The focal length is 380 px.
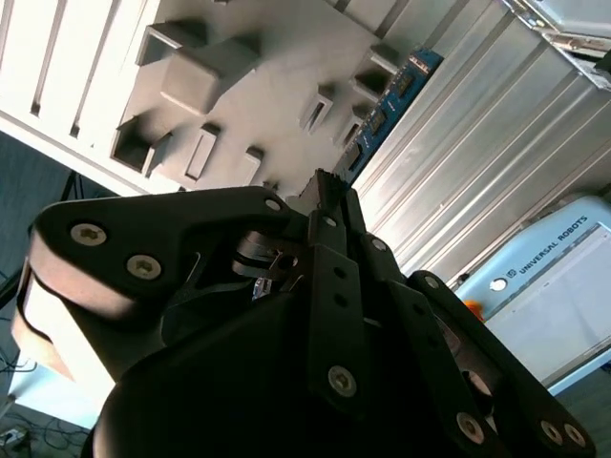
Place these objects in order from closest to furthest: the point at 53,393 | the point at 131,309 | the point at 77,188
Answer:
the point at 131,309, the point at 77,188, the point at 53,393

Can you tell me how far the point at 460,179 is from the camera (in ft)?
1.241

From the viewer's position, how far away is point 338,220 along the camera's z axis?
0.130 metres

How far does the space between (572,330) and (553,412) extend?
17.72 inches

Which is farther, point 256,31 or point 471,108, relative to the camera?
point 471,108

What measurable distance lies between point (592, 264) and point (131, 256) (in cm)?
46.4

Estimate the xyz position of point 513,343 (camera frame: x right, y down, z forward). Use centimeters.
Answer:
(24.9, 14.0, 44.8)

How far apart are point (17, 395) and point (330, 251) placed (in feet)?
7.545

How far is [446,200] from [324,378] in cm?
36.0

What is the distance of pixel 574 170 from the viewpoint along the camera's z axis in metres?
0.366

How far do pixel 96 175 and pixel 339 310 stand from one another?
397mm

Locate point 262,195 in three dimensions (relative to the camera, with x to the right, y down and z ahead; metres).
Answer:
(-0.013, -0.010, 0.119)

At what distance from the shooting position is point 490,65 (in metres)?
0.322

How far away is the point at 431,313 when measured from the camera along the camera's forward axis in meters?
0.098

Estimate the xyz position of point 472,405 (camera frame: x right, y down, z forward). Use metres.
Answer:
(0.033, 0.036, 0.074)

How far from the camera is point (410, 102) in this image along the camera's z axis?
14.5 cm

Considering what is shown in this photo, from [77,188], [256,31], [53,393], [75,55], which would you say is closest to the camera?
[256,31]

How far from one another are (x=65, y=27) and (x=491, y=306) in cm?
49.6

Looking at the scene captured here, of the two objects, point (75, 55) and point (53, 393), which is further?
point (53, 393)

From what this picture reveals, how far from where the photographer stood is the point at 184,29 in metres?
0.315

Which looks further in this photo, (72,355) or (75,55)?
(75,55)

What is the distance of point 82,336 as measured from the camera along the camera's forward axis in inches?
2.72

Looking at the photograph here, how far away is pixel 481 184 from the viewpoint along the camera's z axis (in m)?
0.380
